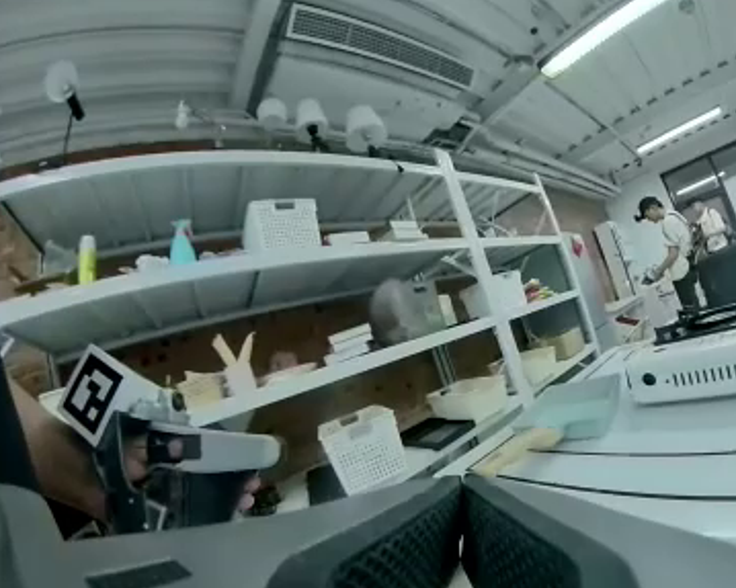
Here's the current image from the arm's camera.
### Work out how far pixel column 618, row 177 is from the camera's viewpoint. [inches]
About 153.4 in.

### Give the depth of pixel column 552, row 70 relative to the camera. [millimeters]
Maybe 1604 mm.

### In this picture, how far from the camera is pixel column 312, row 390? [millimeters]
1623 mm from the camera.

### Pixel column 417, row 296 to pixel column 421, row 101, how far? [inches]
That's roughly 57.9 in.

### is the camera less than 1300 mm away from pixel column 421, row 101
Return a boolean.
false

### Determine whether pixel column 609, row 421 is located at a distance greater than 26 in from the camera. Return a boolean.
false

